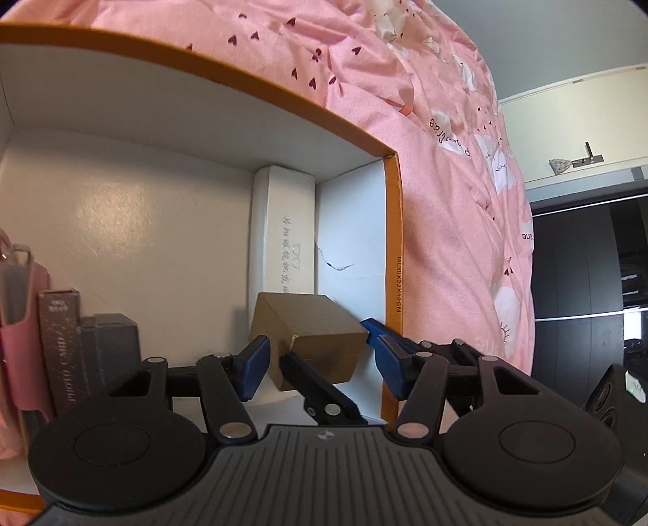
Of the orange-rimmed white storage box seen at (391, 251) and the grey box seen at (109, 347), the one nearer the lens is the grey box.
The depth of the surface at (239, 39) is 206 mm.
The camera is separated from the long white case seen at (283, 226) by 237 mm.
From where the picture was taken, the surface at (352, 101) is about 289 mm away.
